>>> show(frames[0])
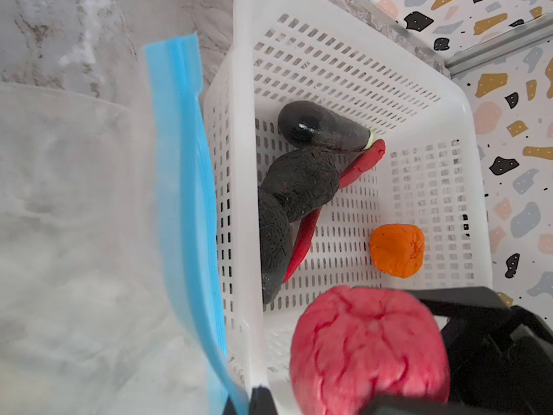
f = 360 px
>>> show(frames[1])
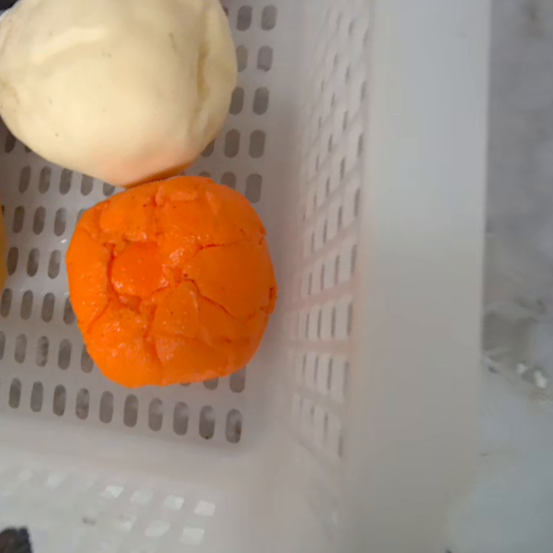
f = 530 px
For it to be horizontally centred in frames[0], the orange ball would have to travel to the left.
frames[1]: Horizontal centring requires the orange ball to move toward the right.
